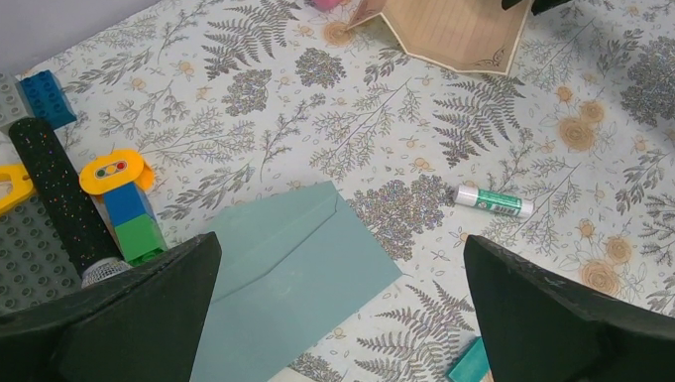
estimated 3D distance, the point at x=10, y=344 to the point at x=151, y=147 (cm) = 45.0
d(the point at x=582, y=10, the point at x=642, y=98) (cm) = 14.9
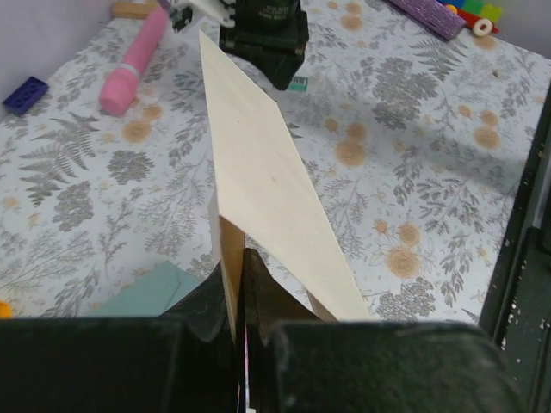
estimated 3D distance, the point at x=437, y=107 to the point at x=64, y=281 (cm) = 60.0
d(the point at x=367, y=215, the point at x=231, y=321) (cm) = 45.5
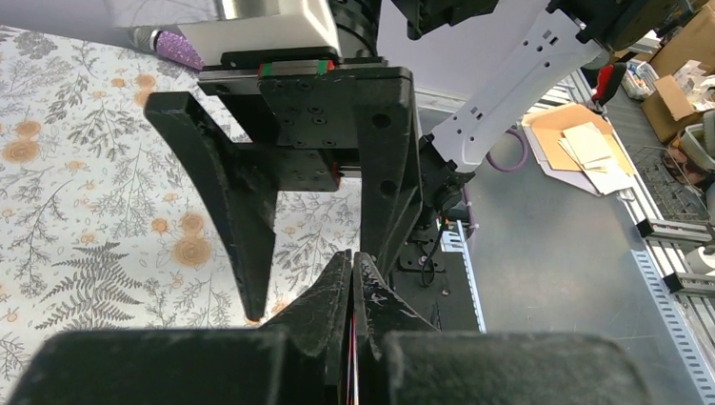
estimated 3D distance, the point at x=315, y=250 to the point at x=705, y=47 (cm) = 321.6
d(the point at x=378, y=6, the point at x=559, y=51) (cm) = 27.0
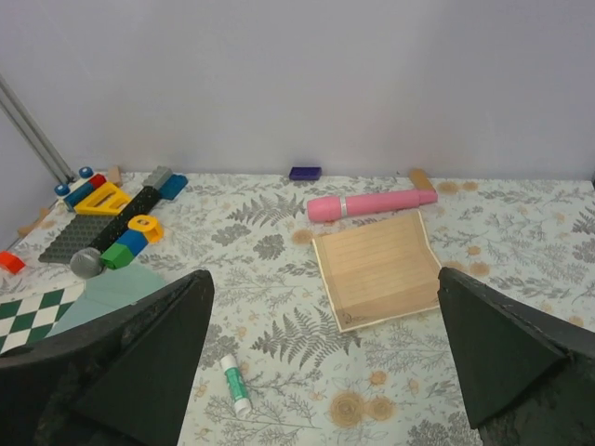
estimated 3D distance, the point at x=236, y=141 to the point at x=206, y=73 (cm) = 14.9
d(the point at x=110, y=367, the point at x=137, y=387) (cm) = 1.4
